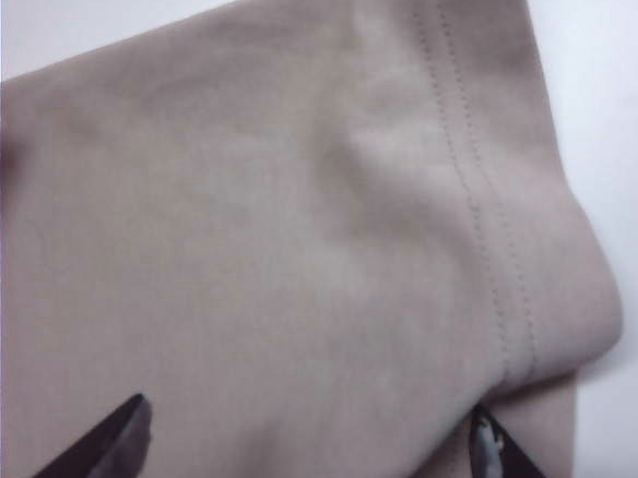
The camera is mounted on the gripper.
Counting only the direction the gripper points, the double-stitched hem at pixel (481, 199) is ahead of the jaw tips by 4.5 cm.
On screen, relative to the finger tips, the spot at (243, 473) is lower.
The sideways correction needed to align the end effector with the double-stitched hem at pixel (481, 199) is 3.9 cm to the right.
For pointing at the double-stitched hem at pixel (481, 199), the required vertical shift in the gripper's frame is up.
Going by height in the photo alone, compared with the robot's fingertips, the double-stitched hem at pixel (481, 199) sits higher.
